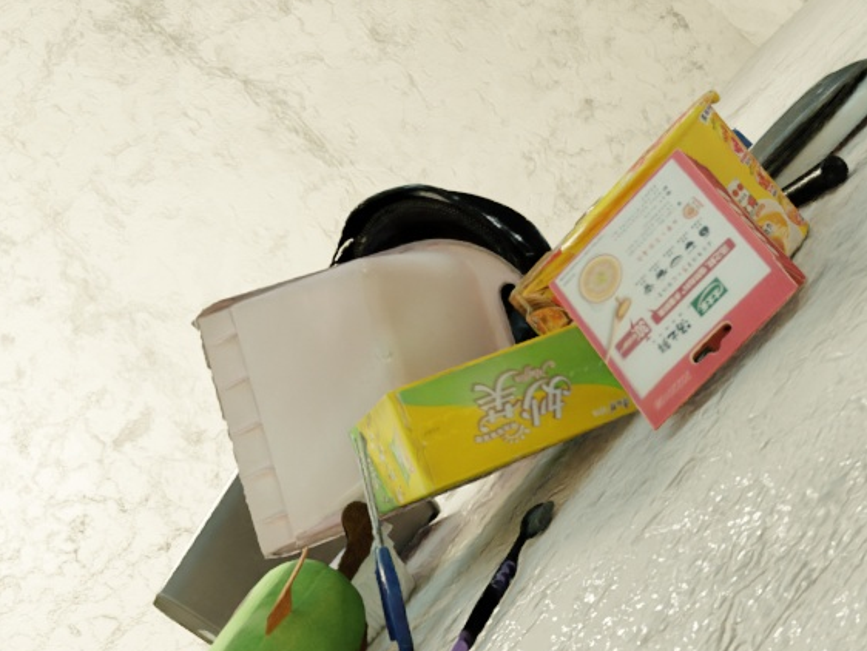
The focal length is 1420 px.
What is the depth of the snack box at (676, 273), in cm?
80.3
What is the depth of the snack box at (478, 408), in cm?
97.5
